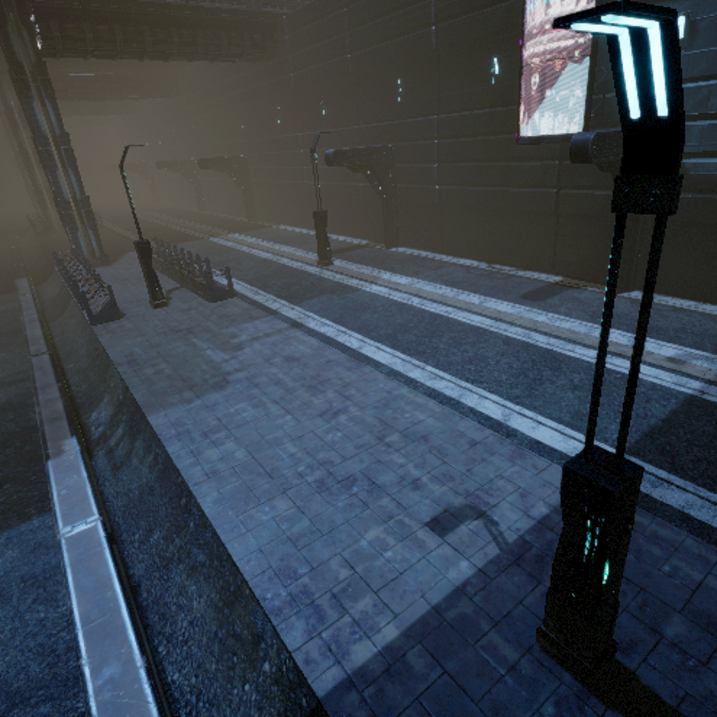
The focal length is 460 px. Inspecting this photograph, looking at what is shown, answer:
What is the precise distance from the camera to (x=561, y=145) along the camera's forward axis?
15.6 metres

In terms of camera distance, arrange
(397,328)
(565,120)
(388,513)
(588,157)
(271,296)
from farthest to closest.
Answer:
(271,296), (565,120), (397,328), (588,157), (388,513)

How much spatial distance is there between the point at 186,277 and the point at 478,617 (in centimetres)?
1805

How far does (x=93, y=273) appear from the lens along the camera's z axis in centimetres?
1935

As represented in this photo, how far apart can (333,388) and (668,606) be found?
731 cm

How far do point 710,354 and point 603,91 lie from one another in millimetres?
8731

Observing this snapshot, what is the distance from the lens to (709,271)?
13267 millimetres

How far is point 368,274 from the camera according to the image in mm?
19775

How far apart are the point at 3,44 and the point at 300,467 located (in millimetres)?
26234

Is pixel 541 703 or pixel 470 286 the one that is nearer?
pixel 541 703

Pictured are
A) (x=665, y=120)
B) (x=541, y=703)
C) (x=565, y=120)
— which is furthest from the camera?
(x=565, y=120)

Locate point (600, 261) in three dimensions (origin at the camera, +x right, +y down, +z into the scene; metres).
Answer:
(8.47, -3.40, 15.86)

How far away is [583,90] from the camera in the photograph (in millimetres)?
14579

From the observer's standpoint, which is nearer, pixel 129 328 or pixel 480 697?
pixel 480 697

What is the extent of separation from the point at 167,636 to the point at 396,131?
21.5m

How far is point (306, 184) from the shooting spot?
30.0 metres

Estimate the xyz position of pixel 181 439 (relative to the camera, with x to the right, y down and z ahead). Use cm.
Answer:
(-356, 163, 954)

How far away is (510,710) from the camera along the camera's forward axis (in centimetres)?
452

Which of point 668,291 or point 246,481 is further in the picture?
point 668,291

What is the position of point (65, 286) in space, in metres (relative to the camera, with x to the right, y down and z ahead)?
(-14.21, -3.55, 23.15)

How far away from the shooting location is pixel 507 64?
1639 cm

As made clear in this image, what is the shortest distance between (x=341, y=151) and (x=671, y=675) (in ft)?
68.1

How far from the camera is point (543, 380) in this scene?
1030cm
